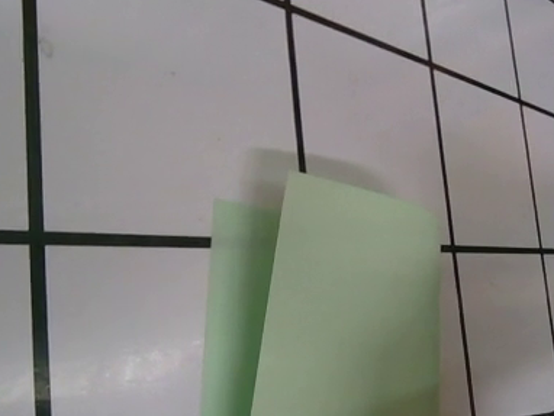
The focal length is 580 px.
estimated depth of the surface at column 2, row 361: 0.150 m
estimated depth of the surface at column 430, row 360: 0.244 m
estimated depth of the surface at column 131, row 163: 0.185 m
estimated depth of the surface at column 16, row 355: 0.153 m
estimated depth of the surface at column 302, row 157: 0.232 m
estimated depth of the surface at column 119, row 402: 0.166 m
